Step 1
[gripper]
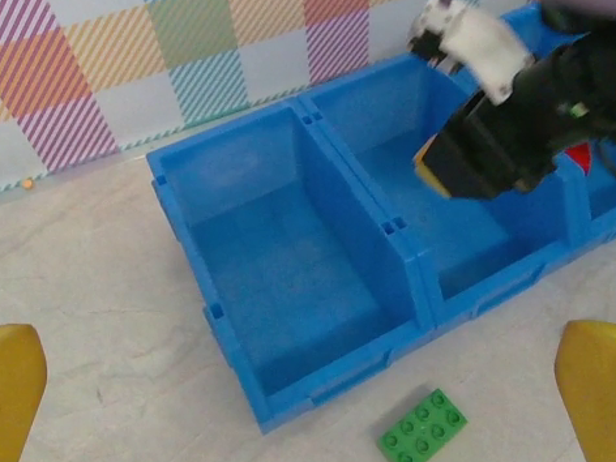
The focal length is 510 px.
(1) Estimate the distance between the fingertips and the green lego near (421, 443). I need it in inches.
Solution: 13.8 in.
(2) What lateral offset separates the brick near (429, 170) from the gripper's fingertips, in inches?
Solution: Right by 3.8 in.
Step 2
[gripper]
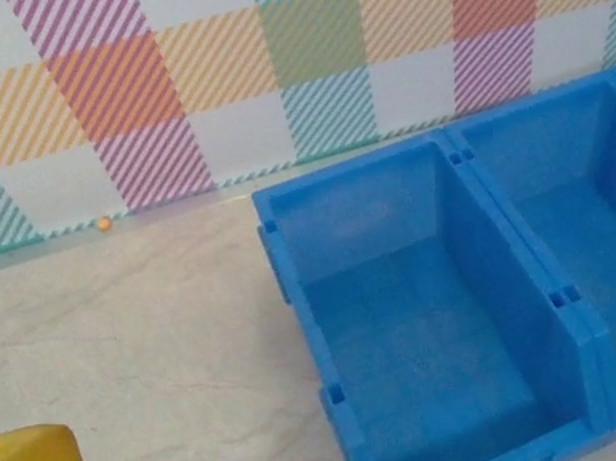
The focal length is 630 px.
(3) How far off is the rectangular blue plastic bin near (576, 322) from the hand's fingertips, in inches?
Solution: 11.6 in.
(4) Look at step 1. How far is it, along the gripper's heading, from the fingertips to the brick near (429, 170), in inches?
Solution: 10.1 in.
